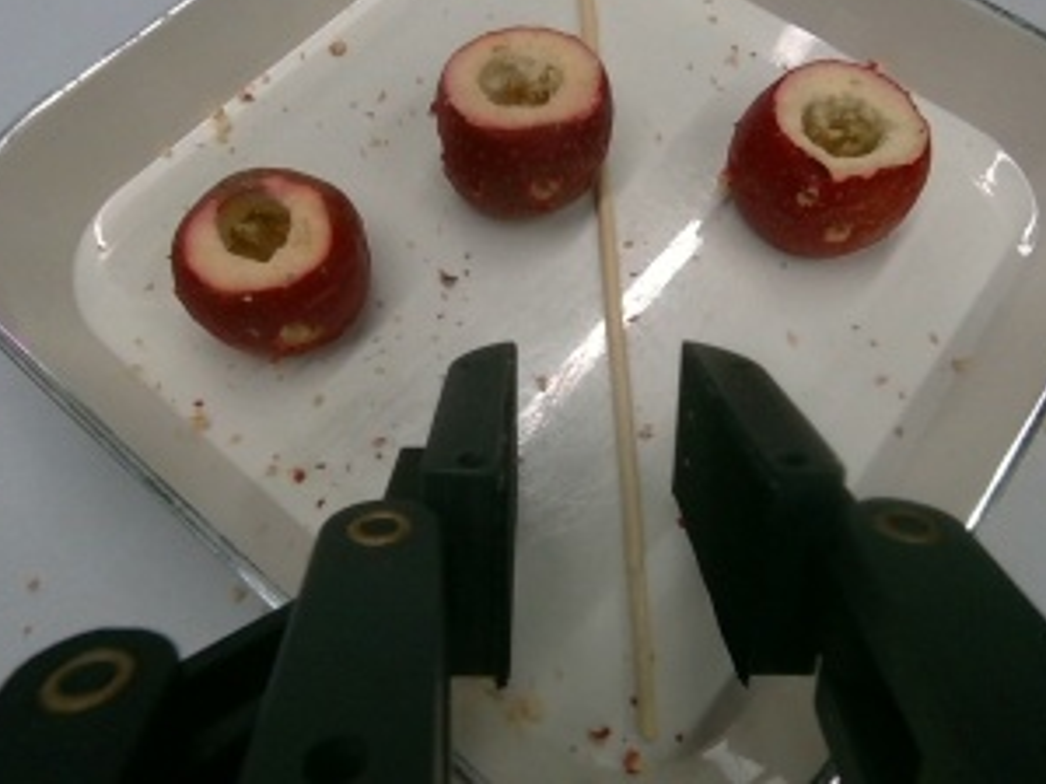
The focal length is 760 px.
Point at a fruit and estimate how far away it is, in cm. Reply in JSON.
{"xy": [834, 145], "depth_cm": 12.2}
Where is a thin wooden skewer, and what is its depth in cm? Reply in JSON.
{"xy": [627, 453], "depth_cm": 11.7}
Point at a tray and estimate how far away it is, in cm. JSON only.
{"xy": [921, 337], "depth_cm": 12.5}
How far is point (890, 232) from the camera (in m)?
0.12
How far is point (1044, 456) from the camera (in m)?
0.12
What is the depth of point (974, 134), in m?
0.14
